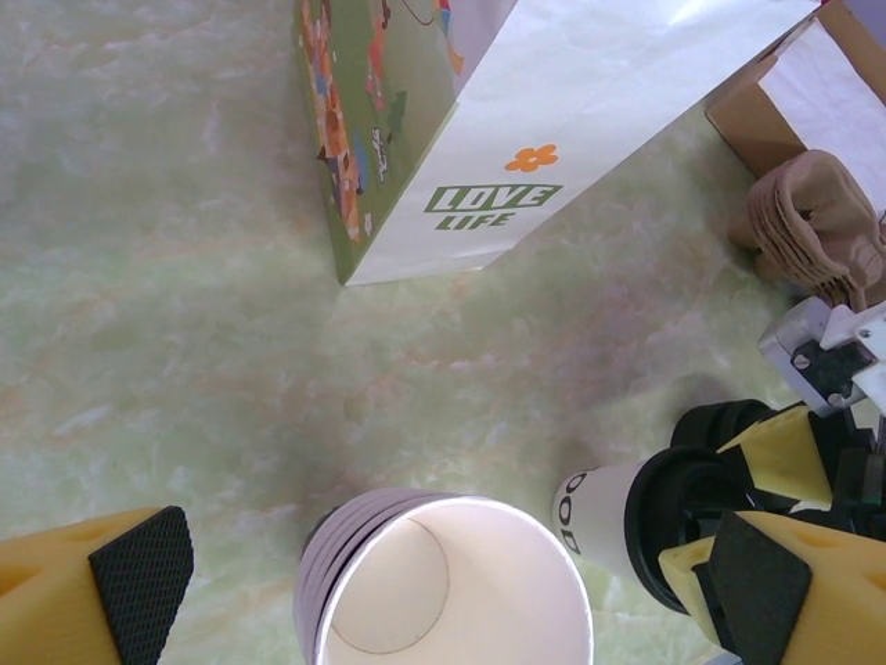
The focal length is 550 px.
Query: TCP to the pale cup at (598,510), side/vertical/depth components in inches? Don't use digits.
Result: Four inches right, then seven inches down, then seven inches forward.
